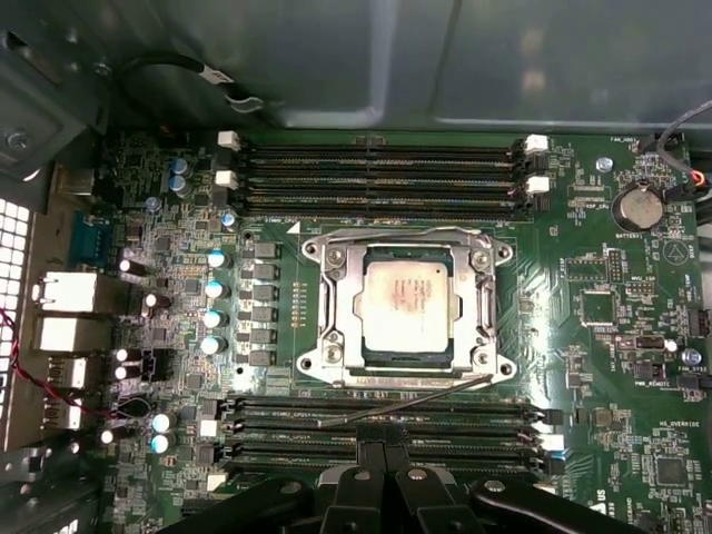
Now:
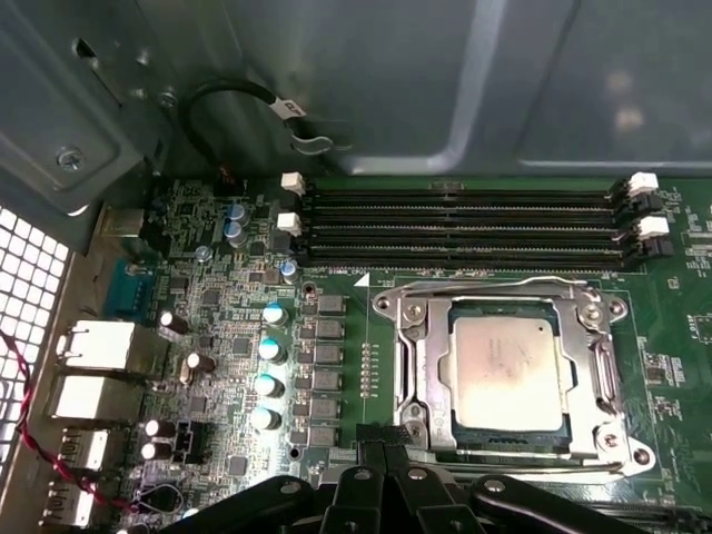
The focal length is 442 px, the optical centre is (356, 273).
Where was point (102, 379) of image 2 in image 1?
[75, 320]
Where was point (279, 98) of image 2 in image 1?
[207, 66]
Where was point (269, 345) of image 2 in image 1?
[214, 286]
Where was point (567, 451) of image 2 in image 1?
[449, 366]
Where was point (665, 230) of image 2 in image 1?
[546, 189]
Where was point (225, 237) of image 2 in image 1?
[171, 190]
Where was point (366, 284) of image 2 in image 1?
[297, 231]
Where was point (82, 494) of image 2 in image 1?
[71, 407]
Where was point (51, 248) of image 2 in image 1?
[14, 212]
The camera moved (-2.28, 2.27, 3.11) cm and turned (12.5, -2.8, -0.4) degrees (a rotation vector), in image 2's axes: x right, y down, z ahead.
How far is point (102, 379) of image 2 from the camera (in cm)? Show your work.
In image 1: (75, 320)
Lens distortion: small
Without the rotation = (75, 320) rotated by (-12.5, 2.8, 0.4) degrees = (91, 417)
Parallax in y = 417 - 379 = 38 px
Pixels from centre = 417 - 273 = 144 px
Depth = (focal length * move down - pixels from centre * move ahead) / parallax = (442 * 2.27 - 144 * 3.11) / 38 = (1003.34 - 447.84) / 38 = 555.5 / 38 = 14.6 cm
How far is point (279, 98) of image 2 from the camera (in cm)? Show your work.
In image 1: (207, 66)
Lens distortion: small
Without the rotation = (207, 66) rotated by (-12.5, 2.8, 0.4) degrees = (241, 175)
Parallax in y = 175 - 98 = 77 px
Pixels from centre = 175 - 273 = -98 px
Depth = (focal length * move down - pixels from centre * move ahead) / parallax = (442 * 2.27 - (-98) * 3.11) / 77 = (1003.34 - (-304.78)) / 77 = 1308.12 / 77 = 17.0 cm
